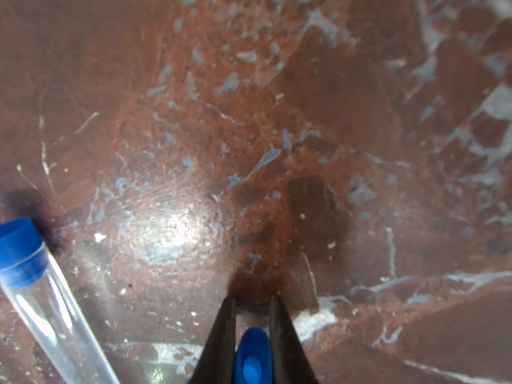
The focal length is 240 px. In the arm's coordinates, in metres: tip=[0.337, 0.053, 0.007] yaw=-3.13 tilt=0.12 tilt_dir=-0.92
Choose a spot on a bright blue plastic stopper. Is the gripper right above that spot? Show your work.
Bright blue plastic stopper: pixel (12, 254)
Going straight down, the gripper lands at: (252, 307)
Offset right in the image ~ -0.079 m
Offset up in the image ~ 0.027 m
Image right, in the arm's axes = (cos(yaw), sin(yaw)) = (cos(-3.13), sin(-3.13)) = (-1.000, -0.012)
Image up, in the arm's axes = (-sin(yaw), cos(yaw)) = (0.012, -1.000)
Move = offset right * image right + offset up * image up = -0.079 * (-1.000, -0.012) + 0.027 * (0.012, -1.000) = (0.079, -0.026) m
Goal = tip + move = (0.337, 0.053) + (0.079, -0.026) = (0.416, 0.027) m
Length of the move = sqrt(0.079**2 + (-0.026)**2) = 0.083 m
Lined up (within 0.02 m)? 0.083 >= 0.02, so no
